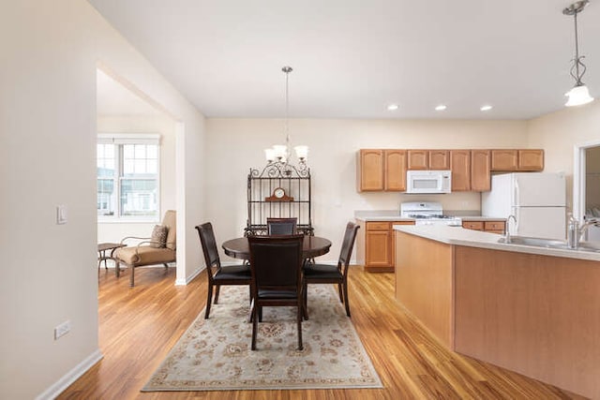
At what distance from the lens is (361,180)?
4.83m

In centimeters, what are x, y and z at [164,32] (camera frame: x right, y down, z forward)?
(-116, -144, 242)

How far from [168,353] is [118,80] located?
242cm

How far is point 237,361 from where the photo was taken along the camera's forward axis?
2152 mm

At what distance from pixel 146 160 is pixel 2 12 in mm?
3854

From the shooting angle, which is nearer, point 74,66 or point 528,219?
point 74,66

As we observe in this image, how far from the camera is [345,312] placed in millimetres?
3041

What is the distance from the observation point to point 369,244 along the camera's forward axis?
15.2ft

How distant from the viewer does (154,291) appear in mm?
3723

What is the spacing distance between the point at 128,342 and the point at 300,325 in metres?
1.51

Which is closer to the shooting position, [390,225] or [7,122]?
[7,122]

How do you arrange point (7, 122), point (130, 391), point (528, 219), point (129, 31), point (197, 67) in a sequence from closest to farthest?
1. point (7, 122)
2. point (130, 391)
3. point (129, 31)
4. point (197, 67)
5. point (528, 219)

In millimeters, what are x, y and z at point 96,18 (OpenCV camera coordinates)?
(-1560, -1392, 2154)

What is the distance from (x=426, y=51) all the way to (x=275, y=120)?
113 inches

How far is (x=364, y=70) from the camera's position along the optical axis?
10.3ft

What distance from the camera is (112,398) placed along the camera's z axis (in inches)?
69.3

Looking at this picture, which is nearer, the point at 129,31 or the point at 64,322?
the point at 64,322

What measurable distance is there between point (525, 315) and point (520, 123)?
462cm

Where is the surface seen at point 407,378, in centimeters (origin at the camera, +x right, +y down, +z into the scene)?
(74, 124, 195)

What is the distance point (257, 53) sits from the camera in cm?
277

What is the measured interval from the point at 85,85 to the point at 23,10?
533 millimetres

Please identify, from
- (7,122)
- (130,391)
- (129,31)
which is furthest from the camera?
(129,31)

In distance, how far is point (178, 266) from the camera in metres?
4.05
